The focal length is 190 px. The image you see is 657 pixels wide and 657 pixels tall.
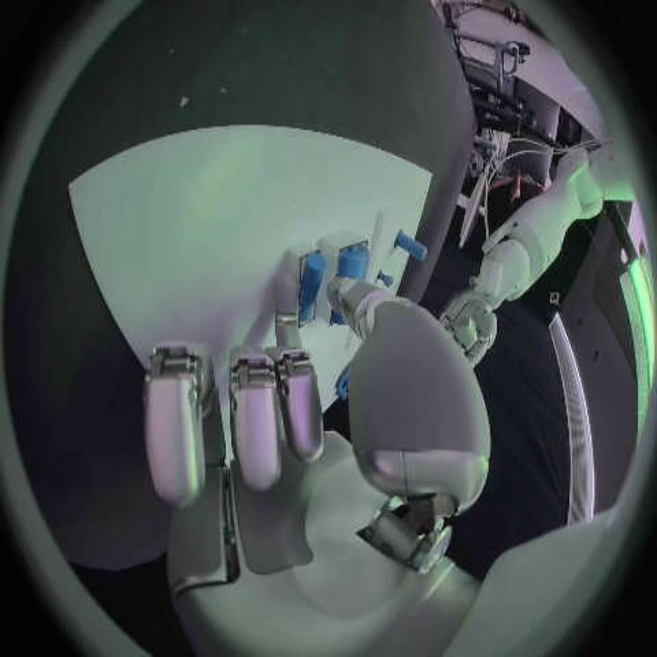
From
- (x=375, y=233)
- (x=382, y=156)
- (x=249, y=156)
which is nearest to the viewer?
(x=249, y=156)

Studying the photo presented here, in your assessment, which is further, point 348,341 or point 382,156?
point 348,341

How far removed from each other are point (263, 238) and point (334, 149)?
7.5cm

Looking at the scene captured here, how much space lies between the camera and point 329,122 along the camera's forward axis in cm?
9.8

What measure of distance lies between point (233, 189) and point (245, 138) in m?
0.023

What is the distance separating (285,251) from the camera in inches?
5.03

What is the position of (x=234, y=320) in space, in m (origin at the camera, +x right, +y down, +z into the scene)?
(-0.064, -0.004, 0.123)

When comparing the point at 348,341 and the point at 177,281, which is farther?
the point at 348,341

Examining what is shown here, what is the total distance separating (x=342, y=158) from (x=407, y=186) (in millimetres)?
135

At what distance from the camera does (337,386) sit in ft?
1.187

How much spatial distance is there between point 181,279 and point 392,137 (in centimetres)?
21.0

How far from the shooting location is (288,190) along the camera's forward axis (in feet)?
0.348

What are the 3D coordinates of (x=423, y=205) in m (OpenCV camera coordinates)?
(0.174, -0.171, 0.272)

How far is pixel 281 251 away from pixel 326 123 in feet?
0.264

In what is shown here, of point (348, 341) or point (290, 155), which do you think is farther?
point (348, 341)

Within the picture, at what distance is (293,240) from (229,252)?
48mm

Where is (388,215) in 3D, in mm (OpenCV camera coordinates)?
(77, -108, 201)

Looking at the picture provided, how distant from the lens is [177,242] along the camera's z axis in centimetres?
7.3

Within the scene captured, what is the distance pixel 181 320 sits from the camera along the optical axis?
0.092 m

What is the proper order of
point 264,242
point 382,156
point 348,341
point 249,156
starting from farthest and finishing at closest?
point 348,341
point 382,156
point 264,242
point 249,156

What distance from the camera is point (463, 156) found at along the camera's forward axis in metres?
0.350

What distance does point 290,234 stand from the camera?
124mm

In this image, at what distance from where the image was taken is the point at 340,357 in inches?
11.89
